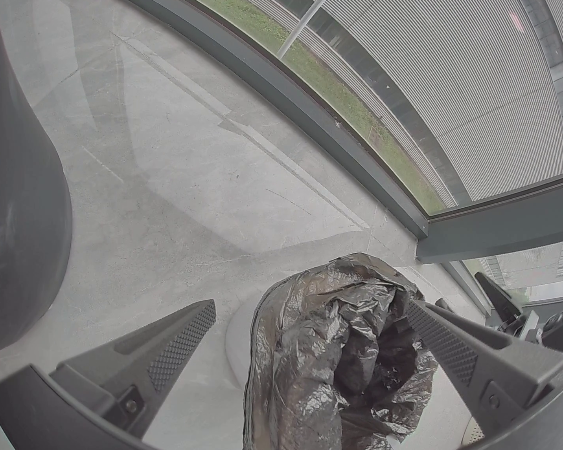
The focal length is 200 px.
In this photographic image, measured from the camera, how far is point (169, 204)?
12.21 inches

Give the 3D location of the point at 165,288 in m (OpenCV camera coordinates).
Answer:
(-0.178, 0.099, 0.289)

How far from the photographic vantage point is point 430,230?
619 mm

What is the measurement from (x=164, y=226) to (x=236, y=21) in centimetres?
48.0

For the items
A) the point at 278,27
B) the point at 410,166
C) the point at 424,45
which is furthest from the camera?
the point at 410,166

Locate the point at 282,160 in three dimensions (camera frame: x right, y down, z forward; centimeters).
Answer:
(0.1, -13.8, 42.5)

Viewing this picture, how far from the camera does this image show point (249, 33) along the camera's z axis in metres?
0.359

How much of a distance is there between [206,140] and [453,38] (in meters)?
0.515

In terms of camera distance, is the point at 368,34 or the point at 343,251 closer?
the point at 368,34

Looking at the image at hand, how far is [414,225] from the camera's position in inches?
23.45

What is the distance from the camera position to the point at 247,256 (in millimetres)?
360

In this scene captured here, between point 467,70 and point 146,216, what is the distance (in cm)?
65.1

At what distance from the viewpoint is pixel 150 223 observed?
0.293 m

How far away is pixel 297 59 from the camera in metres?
0.382

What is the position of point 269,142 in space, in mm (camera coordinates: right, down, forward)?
(-28, -176, 415)

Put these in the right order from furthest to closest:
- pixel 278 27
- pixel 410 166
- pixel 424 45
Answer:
pixel 410 166, pixel 278 27, pixel 424 45

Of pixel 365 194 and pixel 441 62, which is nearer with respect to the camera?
pixel 441 62

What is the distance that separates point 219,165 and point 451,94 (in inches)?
20.14

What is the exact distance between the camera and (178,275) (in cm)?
30.2

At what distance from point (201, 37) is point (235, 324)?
585mm

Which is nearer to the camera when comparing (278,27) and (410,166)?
(278,27)

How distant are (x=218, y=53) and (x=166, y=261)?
1.441 feet

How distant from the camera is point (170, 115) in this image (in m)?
0.322
